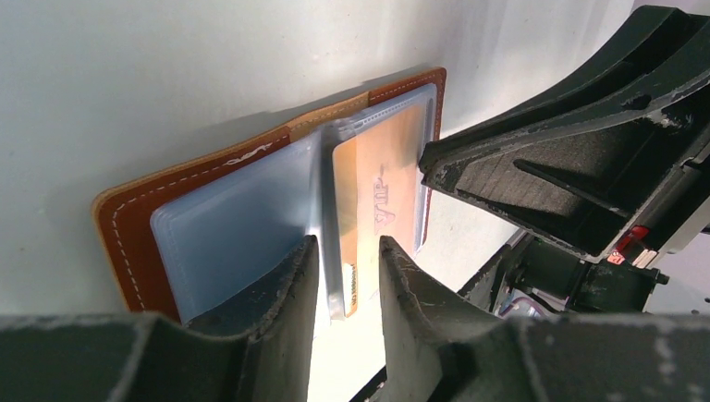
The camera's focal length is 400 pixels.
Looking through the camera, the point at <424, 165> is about 176 millimeters away.
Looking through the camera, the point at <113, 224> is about 92 millimeters away.
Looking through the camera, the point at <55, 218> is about 85 millimeters away.
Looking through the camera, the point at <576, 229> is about 178 millimeters away.
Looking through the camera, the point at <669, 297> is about 417 millimeters away.
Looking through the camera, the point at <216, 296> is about 117 millimeters away.
